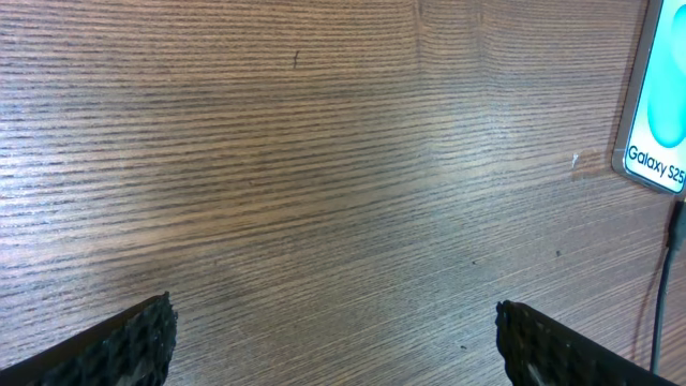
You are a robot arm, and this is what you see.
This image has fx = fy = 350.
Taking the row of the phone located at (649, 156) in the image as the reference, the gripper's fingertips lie below it.
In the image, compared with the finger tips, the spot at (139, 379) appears lower.
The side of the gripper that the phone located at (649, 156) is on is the right.
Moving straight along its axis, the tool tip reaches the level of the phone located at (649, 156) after 14 cm.
